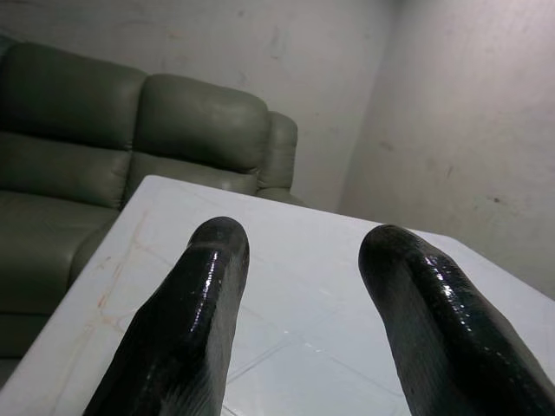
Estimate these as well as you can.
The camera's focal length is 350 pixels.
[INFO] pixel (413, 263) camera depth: 7.7 centimeters
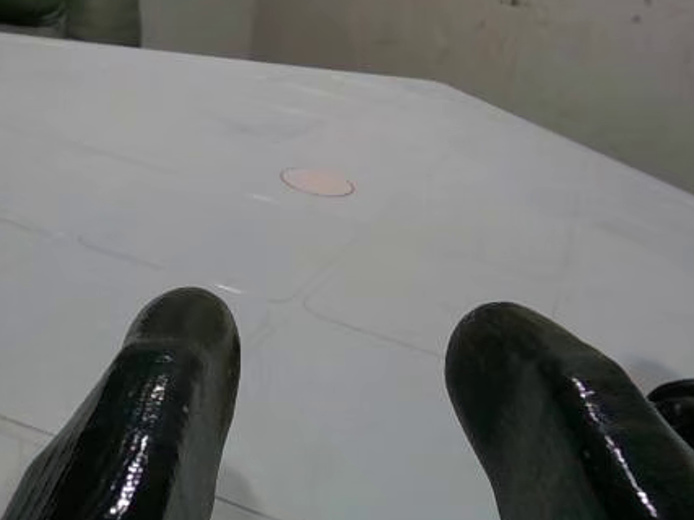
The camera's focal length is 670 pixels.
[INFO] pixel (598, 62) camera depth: 88.7 centimeters
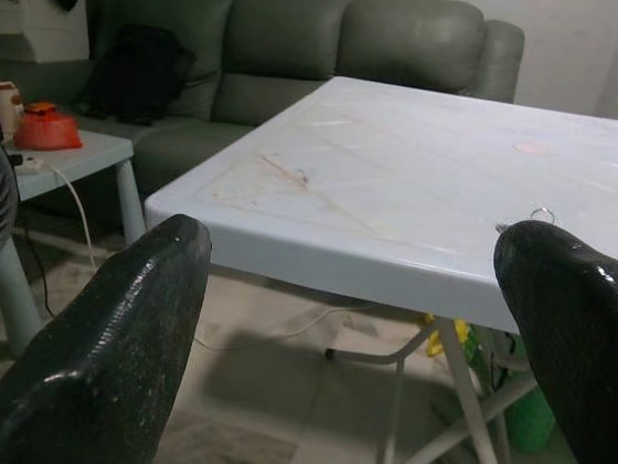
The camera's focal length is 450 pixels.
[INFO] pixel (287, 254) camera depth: 33.5 centimeters
